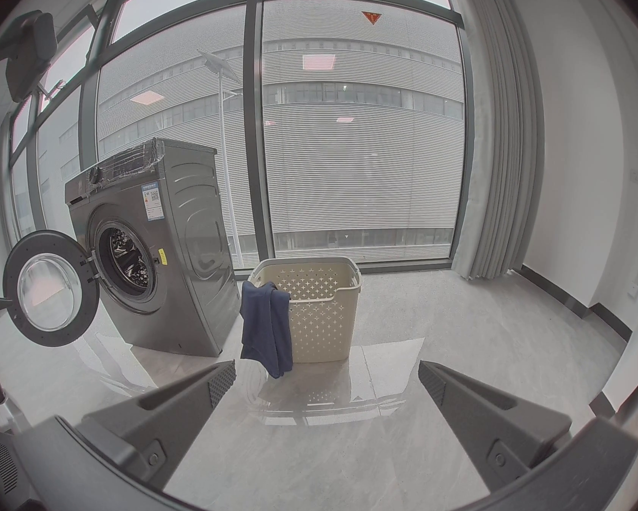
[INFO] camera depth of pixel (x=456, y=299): 103 centimeters
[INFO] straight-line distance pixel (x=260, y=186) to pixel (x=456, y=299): 135 centimeters
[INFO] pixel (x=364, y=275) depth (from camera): 137 centimeters
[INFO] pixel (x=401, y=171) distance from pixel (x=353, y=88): 62 centimeters
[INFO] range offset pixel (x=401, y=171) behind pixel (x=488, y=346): 55 centimeters
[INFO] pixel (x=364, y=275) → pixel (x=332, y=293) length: 58 centimeters
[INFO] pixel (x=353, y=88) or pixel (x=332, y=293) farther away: pixel (x=353, y=88)
